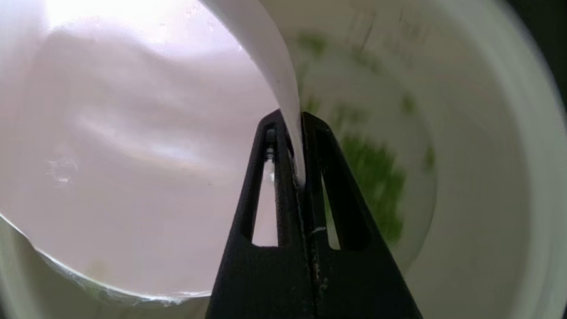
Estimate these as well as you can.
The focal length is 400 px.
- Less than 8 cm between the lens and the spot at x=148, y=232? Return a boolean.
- false
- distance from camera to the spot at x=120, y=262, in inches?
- About 6.2 in from the camera.
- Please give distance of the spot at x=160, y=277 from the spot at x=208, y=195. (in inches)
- Best guess: 1.5 in.
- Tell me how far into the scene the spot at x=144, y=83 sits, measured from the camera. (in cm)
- The camera is 16.1 cm from the spot at x=144, y=83.
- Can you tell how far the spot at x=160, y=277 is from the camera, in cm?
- That's 15.5 cm.
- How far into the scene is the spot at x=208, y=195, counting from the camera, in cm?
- It's 16.8 cm away.
